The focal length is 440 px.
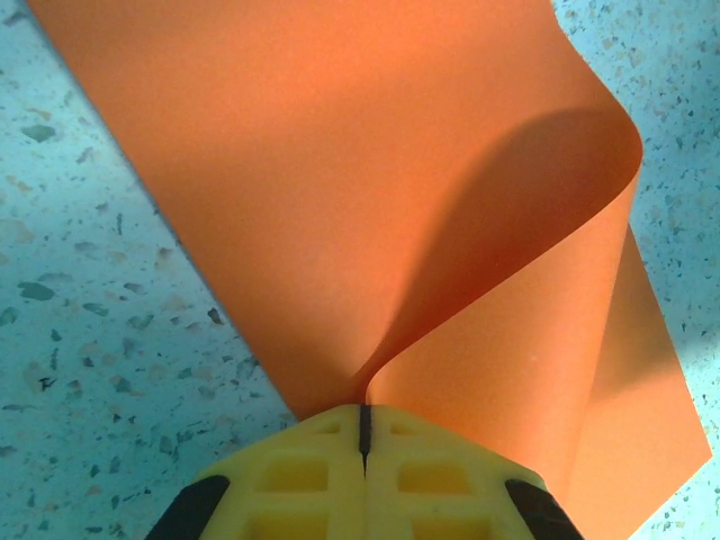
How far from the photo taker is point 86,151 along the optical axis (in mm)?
74

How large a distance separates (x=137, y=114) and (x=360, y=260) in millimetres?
49

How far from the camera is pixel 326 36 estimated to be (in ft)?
0.281

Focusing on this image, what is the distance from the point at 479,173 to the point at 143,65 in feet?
0.230

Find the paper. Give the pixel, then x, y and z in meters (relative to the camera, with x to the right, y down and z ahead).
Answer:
(371, 191), at (0.002, -0.016, 0.091)

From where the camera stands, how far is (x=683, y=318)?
0.414 ft

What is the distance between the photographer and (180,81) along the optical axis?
0.255 feet

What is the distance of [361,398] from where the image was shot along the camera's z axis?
94 mm

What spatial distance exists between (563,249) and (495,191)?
0.019 meters

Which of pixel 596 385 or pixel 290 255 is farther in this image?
pixel 596 385

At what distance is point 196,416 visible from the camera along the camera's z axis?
8.4 centimetres

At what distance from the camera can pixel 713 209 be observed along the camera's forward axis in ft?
0.414

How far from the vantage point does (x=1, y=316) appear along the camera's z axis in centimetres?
7.2

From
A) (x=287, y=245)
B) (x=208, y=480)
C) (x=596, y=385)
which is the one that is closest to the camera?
(x=208, y=480)

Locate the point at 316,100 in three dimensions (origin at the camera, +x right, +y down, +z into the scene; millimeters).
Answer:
(-8, -33, 86)

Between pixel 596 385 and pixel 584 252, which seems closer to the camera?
pixel 584 252

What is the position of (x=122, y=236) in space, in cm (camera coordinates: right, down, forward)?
(-4.2, -0.6, 7.7)

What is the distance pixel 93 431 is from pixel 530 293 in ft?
0.293
